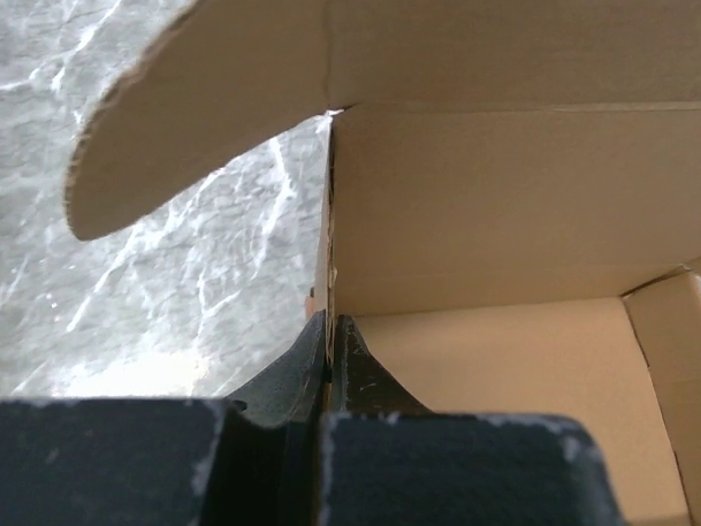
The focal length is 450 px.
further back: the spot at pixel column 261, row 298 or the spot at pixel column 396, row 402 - The spot at pixel column 261, row 298
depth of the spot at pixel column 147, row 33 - 358 mm
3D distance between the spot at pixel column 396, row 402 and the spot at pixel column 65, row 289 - 291 mm
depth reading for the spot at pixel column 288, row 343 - 318 mm
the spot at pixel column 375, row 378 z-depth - 91 mm
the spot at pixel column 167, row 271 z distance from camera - 312 mm
